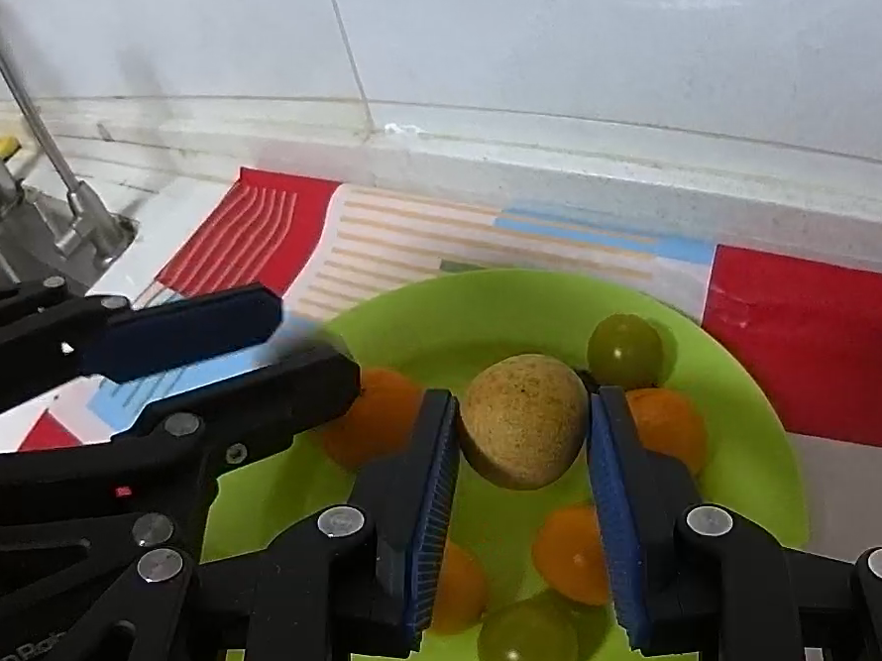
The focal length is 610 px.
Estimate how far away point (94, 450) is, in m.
0.09
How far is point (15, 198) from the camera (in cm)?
47.9
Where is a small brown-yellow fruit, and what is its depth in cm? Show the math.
Position in the image: (521, 411)
Edges: (524, 355), (524, 489)
Size in the image = 489 - 355 = 134 px
Real size ≈ 2.5 cm
Depth = focal length · real size / size in the image = 610 · 2.5 / 134 = 11.4 cm
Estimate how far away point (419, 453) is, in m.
0.09
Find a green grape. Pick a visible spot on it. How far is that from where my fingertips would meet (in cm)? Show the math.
Where the fingertips would meet: pixel (527, 410), depth ≈ 12.9 cm
Green grape: pixel (625, 345), depth ≈ 20.5 cm
Ahead = object depth - fingertip depth = 20.5 - 12.9 = 7.6 cm
Right of the fingertips ≈ 3.4 cm
Down from the fingertips ≈ -0.1 cm
Total distance = √(ahead² + right² + down²) = √(7.6² + 3.4² + (-0.1)²) = 8.3 cm
